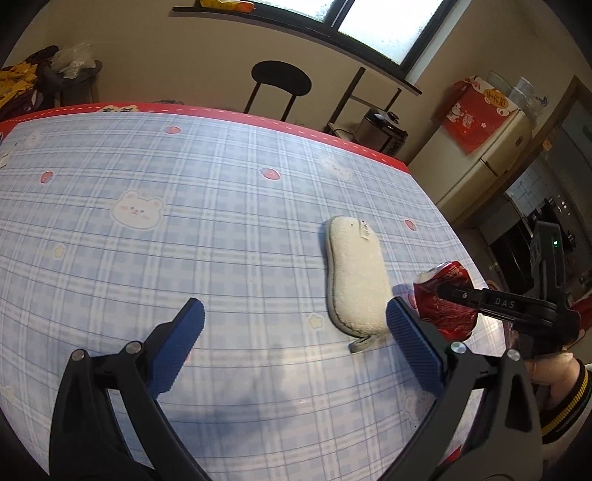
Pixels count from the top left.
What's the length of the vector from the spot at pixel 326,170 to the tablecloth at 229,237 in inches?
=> 8.7 inches
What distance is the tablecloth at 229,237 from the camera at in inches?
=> 9.3 inches
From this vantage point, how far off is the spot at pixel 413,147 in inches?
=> 64.5 inches
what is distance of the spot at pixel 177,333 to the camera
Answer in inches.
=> 3.2 inches
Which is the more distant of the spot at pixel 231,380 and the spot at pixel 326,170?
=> The spot at pixel 326,170
